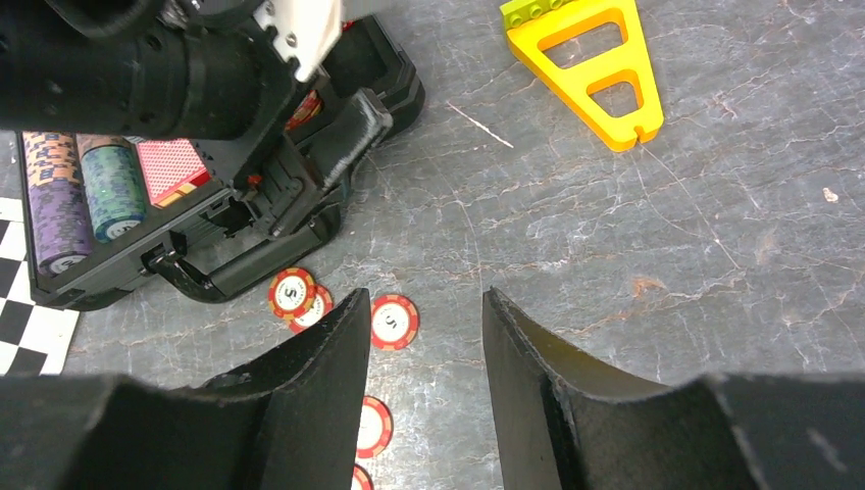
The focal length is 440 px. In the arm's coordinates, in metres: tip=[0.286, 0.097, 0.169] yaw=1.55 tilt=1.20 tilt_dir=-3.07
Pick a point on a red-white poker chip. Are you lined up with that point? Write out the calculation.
Red-white poker chip: at (395, 311)
Spot straight below the gripper: (485, 340)
Gap right in the image ≈ -0.063 m
Gap up in the image ≈ 0.022 m
Image right, in the arm's axes = (cos(yaw), sin(yaw)) = (cos(1.55), sin(1.55)) = (0.021, 1.000)
Image up, in the arm's axes = (-sin(yaw), cos(yaw)) = (-1.000, 0.021)
Move = gap right × image right + gap up × image up = -0.063 × (0.021, 1.000) + 0.022 × (-1.000, 0.021) = (-0.023, -0.063) m
New position = tip + move = (0.286, 0.097) + (-0.023, -0.063) = (0.263, 0.034) m
Length of the move = √((-0.023)² + (-0.063)²) = 0.067 m
Lined up (within 0.02 m)? 0.067 ≥ 0.02, so no
